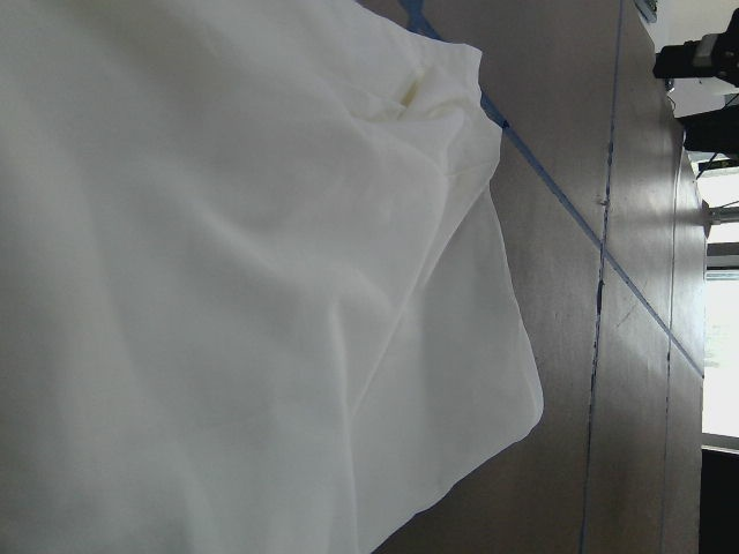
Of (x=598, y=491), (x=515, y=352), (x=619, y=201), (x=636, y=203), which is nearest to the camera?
(x=515, y=352)

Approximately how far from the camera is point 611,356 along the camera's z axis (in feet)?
2.056

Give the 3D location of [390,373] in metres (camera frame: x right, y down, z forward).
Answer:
(0.011, 0.050, 0.287)

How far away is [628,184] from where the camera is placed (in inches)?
27.86

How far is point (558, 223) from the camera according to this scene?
0.496 metres

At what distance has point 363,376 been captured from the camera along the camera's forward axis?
10.53 inches

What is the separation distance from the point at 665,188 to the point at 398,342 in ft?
2.612

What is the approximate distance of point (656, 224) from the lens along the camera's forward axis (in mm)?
838

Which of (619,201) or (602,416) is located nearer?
(602,416)

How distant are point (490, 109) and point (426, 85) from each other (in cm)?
9.9

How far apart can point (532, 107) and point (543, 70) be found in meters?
0.048

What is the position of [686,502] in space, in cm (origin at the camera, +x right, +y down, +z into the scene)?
(59.5, 41.9, 100.5)

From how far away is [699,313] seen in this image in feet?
3.784

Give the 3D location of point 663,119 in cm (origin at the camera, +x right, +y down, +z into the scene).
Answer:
(48.9, -26.8, 89.3)

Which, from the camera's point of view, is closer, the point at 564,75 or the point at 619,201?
the point at 564,75

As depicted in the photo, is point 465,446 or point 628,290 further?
point 628,290

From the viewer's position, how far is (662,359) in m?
0.849

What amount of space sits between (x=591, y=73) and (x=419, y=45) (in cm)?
36.6

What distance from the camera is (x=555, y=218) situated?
494 mm

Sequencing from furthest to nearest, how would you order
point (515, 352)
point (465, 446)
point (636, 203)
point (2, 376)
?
1. point (636, 203)
2. point (515, 352)
3. point (465, 446)
4. point (2, 376)

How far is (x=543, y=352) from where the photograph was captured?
1.512 feet

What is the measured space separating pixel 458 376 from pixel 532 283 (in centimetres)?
14.3

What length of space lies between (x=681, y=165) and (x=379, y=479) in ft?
3.304
